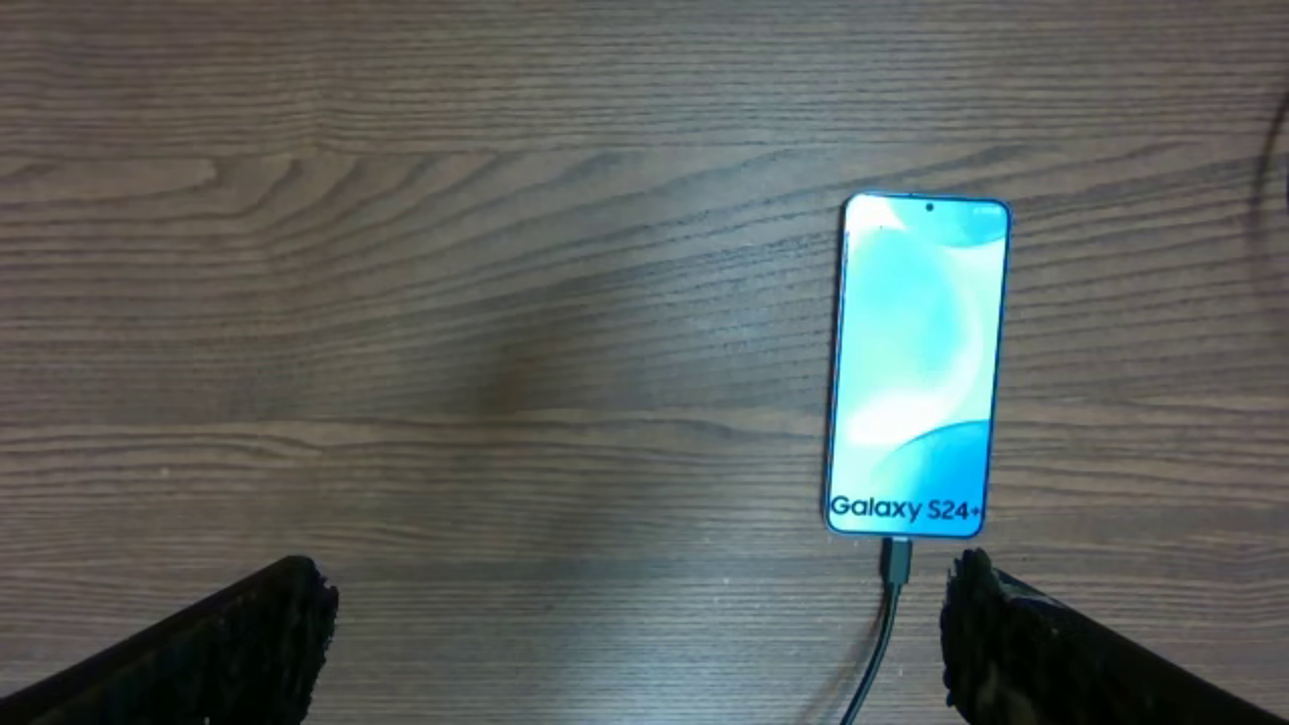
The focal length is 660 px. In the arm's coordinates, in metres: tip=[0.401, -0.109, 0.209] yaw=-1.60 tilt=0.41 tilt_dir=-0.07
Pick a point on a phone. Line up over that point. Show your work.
Phone: at (923, 242)
Where the gripper would land: (635, 412)
Gap right in the picture ≈ 0.130 m
Gap up in the picture ≈ 0.080 m
Picture right, in the arm's axes = (cos(yaw), sin(yaw)) = (cos(-1.60), sin(-1.60)) = (-0.029, -1.000)
Picture up, in the arm's axes = (-sin(yaw), cos(yaw)) = (1.000, -0.029)
Move = gap right * picture right + gap up * picture up = 0.130 * (-0.029, -1.000) + 0.080 * (1.000, -0.029) = (0.076, -0.132) m
Target = tip + move = (0.401, -0.109) + (0.076, -0.132) = (0.477, -0.241) m
Length of the move = sqrt(0.076^2 + (-0.132)^2) = 0.152 m
Lined up before moving (within 0.02 m)? 0.152 >= 0.02, so no
